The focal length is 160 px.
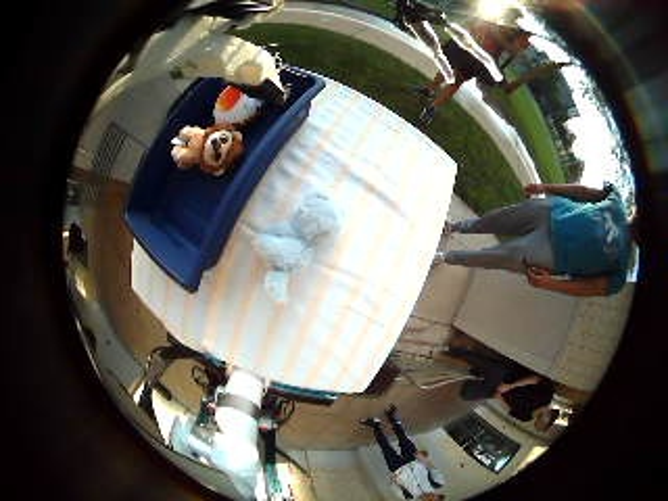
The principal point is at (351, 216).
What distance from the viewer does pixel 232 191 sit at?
16.5 cm

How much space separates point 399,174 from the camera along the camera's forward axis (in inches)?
13.24

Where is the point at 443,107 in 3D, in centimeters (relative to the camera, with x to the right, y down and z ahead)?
(111.2, -144.5, 133.1)

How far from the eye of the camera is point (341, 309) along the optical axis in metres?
0.30

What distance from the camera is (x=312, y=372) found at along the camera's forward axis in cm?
27.9

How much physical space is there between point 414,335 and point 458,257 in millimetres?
826

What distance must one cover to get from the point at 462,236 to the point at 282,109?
172.8 cm

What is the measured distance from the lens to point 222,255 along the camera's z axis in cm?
24.0

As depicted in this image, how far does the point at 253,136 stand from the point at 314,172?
147 mm

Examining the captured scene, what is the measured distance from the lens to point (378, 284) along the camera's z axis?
320mm

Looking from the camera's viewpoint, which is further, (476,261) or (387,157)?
(476,261)

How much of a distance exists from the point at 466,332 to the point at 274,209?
6.068ft

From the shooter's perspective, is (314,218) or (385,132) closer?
(314,218)

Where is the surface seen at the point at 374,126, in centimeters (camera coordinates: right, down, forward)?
(6.2, -24.6, 32.2)

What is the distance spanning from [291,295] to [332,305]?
0.276 ft

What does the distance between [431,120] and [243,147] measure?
177.3 centimetres

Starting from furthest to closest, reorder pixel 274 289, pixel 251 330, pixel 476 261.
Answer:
pixel 476 261 > pixel 251 330 > pixel 274 289

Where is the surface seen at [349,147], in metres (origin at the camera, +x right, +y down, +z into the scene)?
(0.003, -0.177, 0.306)

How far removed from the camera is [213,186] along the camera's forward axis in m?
0.23

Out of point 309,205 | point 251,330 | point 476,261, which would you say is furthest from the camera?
point 476,261

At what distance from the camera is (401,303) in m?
0.34

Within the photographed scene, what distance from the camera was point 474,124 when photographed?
1.48 meters
